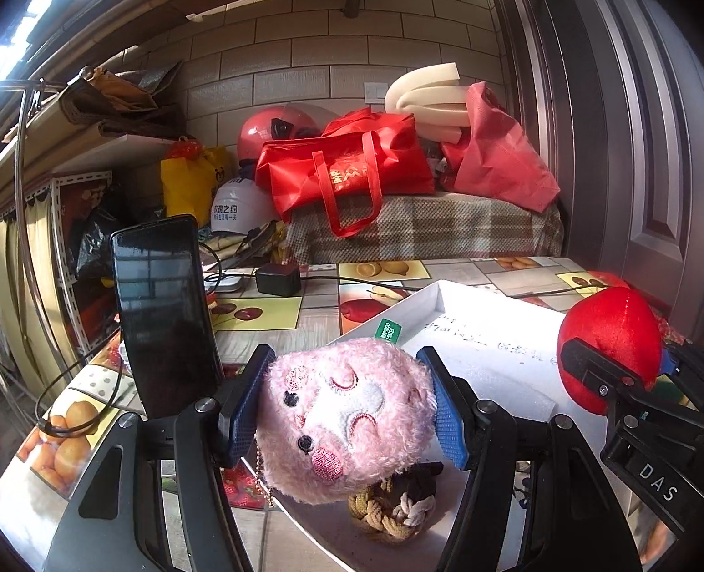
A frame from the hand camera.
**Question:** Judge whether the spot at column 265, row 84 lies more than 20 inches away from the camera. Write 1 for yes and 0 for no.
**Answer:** 1

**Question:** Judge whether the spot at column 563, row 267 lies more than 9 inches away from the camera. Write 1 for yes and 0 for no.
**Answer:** 1

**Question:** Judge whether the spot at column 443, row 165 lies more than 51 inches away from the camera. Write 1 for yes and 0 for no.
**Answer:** 0

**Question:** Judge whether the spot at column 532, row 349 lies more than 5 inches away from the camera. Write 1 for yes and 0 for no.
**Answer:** 1

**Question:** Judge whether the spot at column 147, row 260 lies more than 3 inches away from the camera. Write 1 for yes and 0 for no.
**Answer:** 1

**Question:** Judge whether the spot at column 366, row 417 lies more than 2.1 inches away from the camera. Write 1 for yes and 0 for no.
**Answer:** 1

